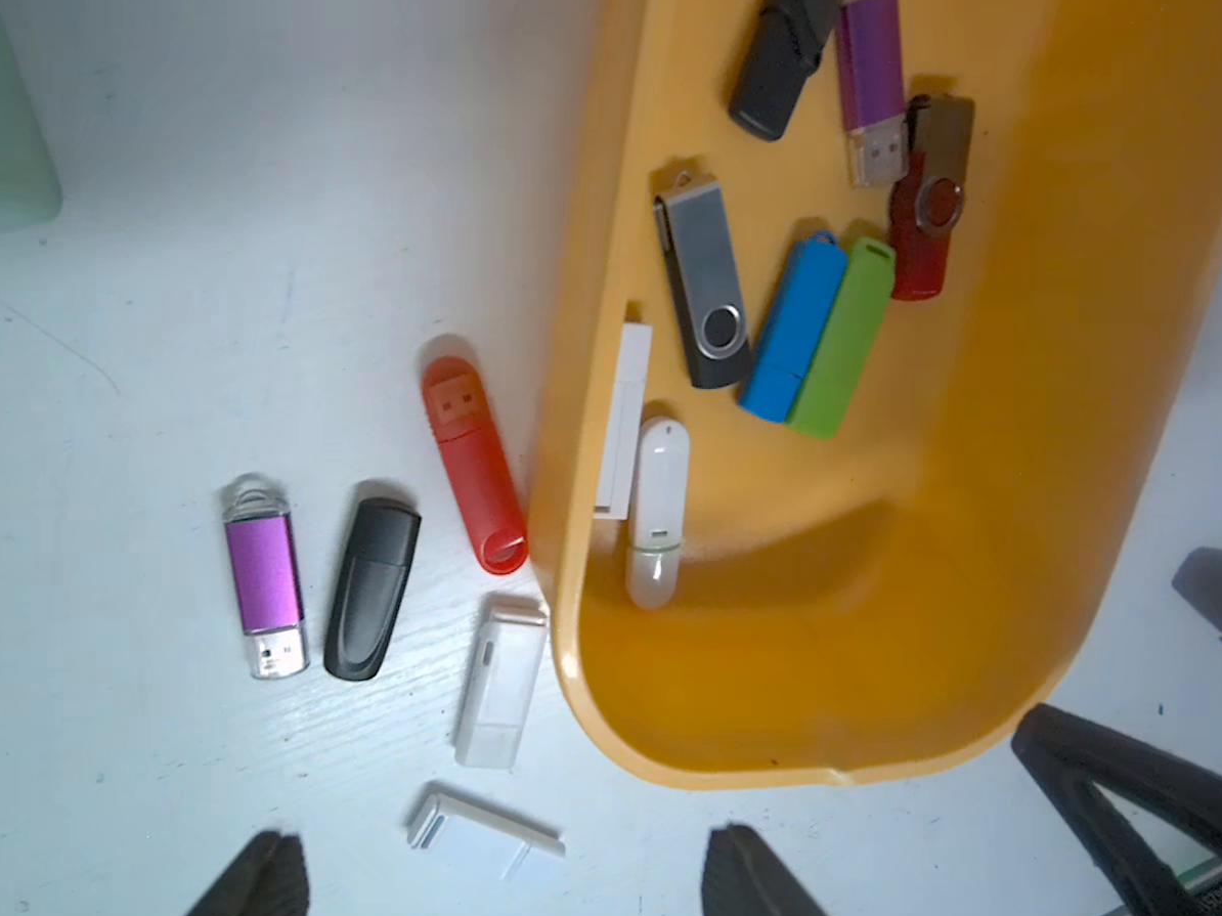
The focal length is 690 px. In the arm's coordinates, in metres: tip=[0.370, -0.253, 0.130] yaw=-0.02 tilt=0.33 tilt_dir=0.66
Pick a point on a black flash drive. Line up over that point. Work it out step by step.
Black flash drive: at (372, 587)
Going straight down, the gripper lands at: (413, 554)
Error right in the picture: about -0.013 m
Error up in the picture: about -0.008 m
Picture right, in the arm's axes = (cos(yaw), sin(yaw)) = (cos(-0.02), sin(-0.02)) = (1.000, -0.020)
Picture up, in the arm's axes = (-sin(yaw), cos(yaw)) = (0.020, 1.000)
Move = error right * picture right + error up * picture up = -0.013 * (1.000, -0.020) + (-0.008) * (0.020, 1.000) = (-0.013, -0.008) m
New position = tip + move = (0.370, -0.253) + (-0.013, -0.008) = (0.357, -0.261) m
Length of the move = sqrt((-0.013)^2 + (-0.008)^2) = 0.015 m
Lined up before moving (within 0.02 m)? 0.015 < 0.02, so yes
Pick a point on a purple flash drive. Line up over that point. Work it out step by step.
Purple flash drive: at (264, 593)
Going straight down, the gripper lands at: (413, 554)
Error right in the picture: about -0.042 m
Error up in the picture: about -0.007 m
Picture right, in the arm's axes = (cos(yaw), sin(yaw)) = (cos(-0.02), sin(-0.02)) = (1.000, -0.020)
Picture up, in the arm's axes = (-sin(yaw), cos(yaw)) = (0.020, 1.000)
Move = error right * picture right + error up * picture up = -0.042 * (1.000, -0.020) + (-0.007) * (0.020, 1.000) = (-0.042, -0.006) m
New position = tip + move = (0.370, -0.253) + (-0.042, -0.006) = (0.328, -0.259) m
Length of the move = sqrt((-0.042)^2 + (-0.006)^2) = 0.042 m
Lined up before moving (within 0.02 m)? 0.042 >= 0.02, so no
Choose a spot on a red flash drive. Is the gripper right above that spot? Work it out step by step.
Red flash drive: at (474, 454)
Going straight down, the gripper lands at: (413, 554)
Error right in the picture: about 0.018 m
Error up in the picture: about 0.026 m
Picture right, in the arm's axes = (cos(yaw), sin(yaw)) = (cos(-0.02), sin(-0.02)) = (1.000, -0.020)
Picture up, in the arm's axes = (-sin(yaw), cos(yaw)) = (0.020, 1.000)
Move = error right * picture right + error up * picture up = 0.018 * (1.000, -0.020) + 0.026 * (0.020, 1.000) = (0.019, 0.026) m
New position = tip + move = (0.370, -0.253) + (0.019, 0.026) = (0.389, -0.227) m
Length of the move = sqrt(0.019^2 + 0.026^2) = 0.032 m
Lined up (within 0.02 m)? 0.032 >= 0.02, so no
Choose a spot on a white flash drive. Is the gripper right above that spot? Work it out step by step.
White flash drive: at (499, 682)
Going straight down, the gripper lands at: (413, 554)
Error right in the picture: about 0.026 m
Error up in the picture: about -0.044 m
Picture right, in the arm's axes = (cos(yaw), sin(yaw)) = (cos(-0.02), sin(-0.02)) = (1.000, -0.020)
Picture up, in the arm's axes = (-sin(yaw), cos(yaw)) = (0.020, 1.000)
Move = error right * picture right + error up * picture up = 0.026 * (1.000, -0.020) + (-0.044) * (0.020, 1.000) = (0.025, -0.045) m
New position = tip + move = (0.370, -0.253) + (0.025, -0.045) = (0.395, -0.298) m
Length of the move = sqrt(0.025^2 + (-0.045)^2) = 0.051 m
Lined up (within 0.02 m)? 0.051 >= 0.02, so no
